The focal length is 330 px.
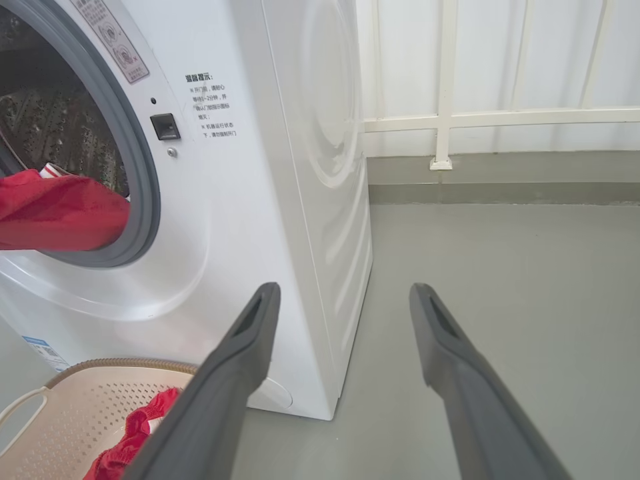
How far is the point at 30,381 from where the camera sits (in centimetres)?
67.7

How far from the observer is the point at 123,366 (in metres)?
0.509

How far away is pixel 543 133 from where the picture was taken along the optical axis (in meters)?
0.991

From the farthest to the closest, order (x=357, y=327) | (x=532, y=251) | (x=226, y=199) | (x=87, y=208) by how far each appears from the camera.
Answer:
(x=532, y=251) → (x=357, y=327) → (x=87, y=208) → (x=226, y=199)

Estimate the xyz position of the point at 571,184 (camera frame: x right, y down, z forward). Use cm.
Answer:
(69.2, -15.3, 85.6)

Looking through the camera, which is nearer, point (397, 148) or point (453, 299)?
point (453, 299)

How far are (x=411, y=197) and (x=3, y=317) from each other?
38.11 inches

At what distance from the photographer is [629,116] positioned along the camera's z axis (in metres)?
0.831

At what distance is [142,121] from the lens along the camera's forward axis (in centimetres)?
29.2

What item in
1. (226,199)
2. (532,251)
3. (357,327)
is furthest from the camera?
(532,251)

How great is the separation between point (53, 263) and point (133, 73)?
1.116 feet

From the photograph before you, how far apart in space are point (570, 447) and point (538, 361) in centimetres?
13.6

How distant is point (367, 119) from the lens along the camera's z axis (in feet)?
3.278

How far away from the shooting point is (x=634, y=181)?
81.3cm

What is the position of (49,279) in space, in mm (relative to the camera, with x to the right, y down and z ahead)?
(-396, 57, 484)

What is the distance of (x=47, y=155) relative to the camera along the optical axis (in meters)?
0.508

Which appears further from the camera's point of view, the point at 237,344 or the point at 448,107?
the point at 448,107

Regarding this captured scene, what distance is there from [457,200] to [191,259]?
32.46 inches

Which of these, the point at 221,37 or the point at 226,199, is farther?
the point at 226,199

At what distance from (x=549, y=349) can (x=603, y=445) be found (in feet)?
0.522

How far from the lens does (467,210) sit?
0.947 metres

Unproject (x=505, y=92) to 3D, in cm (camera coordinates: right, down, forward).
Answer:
(53.0, -42.4, 90.0)

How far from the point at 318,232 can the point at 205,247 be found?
0.409 feet
